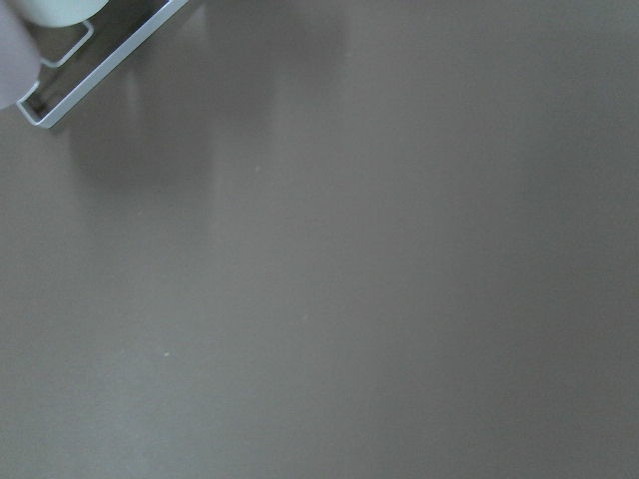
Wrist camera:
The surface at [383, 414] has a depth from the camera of 14.4 in.
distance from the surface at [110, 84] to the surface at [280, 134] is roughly 5.8 in
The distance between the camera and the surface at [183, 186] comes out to 14.8 in.
